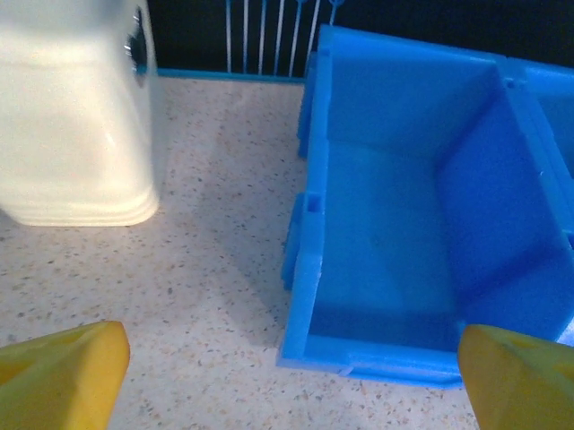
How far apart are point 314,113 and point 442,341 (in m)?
0.19

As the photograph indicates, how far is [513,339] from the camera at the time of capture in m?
0.08

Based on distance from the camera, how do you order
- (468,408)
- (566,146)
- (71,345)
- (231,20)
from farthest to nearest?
(231,20) → (566,146) → (468,408) → (71,345)

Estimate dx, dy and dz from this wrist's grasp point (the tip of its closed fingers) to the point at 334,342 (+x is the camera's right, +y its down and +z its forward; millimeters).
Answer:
(26, 39, 105)

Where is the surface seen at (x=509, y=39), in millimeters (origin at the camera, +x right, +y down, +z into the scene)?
(259, -203, 401)

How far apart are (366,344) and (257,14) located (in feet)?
1.12

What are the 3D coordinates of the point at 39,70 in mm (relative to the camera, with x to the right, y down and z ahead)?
(-117, -68, 163)

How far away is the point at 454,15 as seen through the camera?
375 millimetres

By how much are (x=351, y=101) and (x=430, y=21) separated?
168 millimetres

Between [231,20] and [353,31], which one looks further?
[231,20]

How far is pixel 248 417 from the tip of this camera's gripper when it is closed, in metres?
0.16

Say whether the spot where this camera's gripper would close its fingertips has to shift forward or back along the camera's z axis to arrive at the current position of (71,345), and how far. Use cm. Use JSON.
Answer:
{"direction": "back", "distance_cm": 1.8}

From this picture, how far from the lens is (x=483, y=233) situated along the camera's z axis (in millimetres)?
266

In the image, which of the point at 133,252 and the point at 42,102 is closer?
the point at 42,102

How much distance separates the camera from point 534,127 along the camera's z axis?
235 mm

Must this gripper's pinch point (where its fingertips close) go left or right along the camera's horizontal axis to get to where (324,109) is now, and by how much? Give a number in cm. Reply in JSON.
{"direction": "right", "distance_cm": 2.2}

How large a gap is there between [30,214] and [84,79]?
0.14 m

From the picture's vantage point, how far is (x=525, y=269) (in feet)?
0.73

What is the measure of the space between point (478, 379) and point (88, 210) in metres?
0.26

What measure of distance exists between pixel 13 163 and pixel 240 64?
0.907 ft

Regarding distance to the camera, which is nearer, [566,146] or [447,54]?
[447,54]

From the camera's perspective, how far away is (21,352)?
0.07m

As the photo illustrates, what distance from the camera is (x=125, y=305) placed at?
0.815 ft

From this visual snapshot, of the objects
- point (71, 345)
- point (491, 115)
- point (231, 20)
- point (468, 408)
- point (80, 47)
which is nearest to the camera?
point (71, 345)

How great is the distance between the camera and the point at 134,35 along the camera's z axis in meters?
0.21

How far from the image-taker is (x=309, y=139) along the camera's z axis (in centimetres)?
20.6

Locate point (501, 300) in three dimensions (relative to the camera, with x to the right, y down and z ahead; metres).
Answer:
(0.150, 0.060, 0.241)
